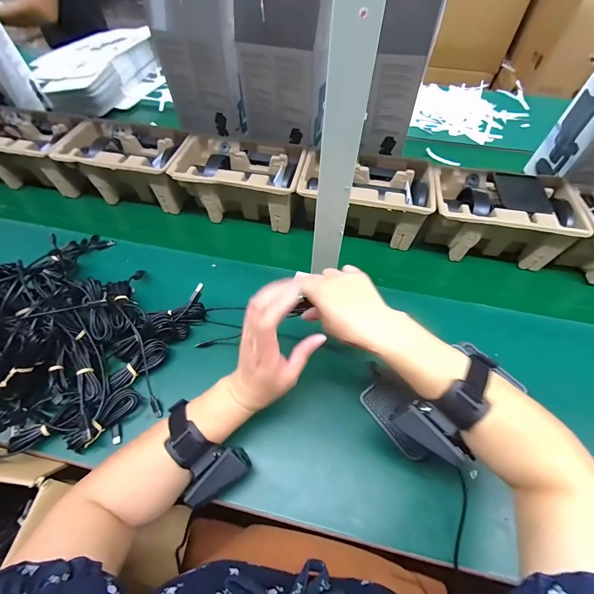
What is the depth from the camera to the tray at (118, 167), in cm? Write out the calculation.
Opposite edges: (49, 154), (186, 197)
True size across the line of sight ≈ 28.6 cm
Size in the image = sqrt((186 - 49)^2 + (197 - 154)^2) = 144 px
Focal length ≈ 310 px
Depth = focal length * true size / size in the image = 310 * 28.6 / 144 = 61.6 cm
